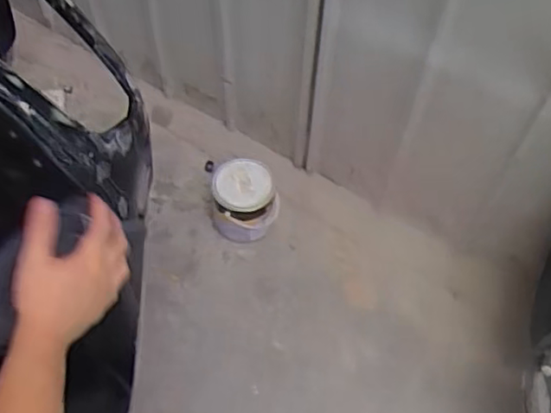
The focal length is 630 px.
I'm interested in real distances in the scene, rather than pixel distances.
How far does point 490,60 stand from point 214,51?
30.85 inches

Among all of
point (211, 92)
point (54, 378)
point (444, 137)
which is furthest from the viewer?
point (211, 92)

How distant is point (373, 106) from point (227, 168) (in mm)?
406

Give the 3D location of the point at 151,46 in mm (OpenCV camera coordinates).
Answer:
(-361, -468, 1835)

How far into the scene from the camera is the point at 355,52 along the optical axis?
1386 millimetres

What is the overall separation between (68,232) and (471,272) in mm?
1158

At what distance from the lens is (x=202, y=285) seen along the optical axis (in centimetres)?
162.0

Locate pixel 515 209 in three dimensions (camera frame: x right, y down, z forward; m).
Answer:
(0.527, 0.007, 1.374)

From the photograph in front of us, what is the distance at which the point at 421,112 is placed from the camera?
1400 millimetres

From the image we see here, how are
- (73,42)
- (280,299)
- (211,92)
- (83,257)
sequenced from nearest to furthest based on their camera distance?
(83,257)
(280,299)
(211,92)
(73,42)

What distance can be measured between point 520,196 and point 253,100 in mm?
749

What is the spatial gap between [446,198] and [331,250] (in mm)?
344

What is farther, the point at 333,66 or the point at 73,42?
the point at 73,42

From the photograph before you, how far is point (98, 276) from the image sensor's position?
650 mm

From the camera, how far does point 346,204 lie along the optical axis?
174.2 cm

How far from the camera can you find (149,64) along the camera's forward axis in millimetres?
1903

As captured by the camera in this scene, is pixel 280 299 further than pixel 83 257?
Yes

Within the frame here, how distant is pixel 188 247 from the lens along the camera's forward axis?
1675 millimetres

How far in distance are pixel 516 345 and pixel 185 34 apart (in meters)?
1.16

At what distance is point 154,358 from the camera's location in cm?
149.7

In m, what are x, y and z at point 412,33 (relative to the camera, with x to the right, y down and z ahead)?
(0.274, -0.348, 1.255)

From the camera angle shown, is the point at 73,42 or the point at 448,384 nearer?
the point at 448,384

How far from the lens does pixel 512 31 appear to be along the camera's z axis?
1.10 metres
